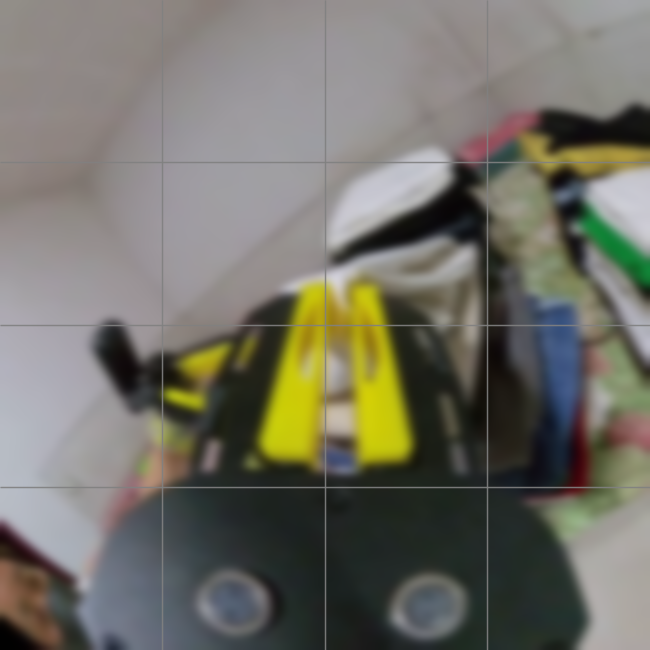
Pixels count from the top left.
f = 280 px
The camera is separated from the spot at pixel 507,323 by 10.0 in.
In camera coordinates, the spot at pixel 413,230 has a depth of 22.3 in.
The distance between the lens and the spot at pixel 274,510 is 1.9 in.
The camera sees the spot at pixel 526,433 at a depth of 7.6 in.
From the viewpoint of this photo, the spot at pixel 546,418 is 8.4 in away.
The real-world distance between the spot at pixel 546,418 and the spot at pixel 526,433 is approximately 1.9 in.
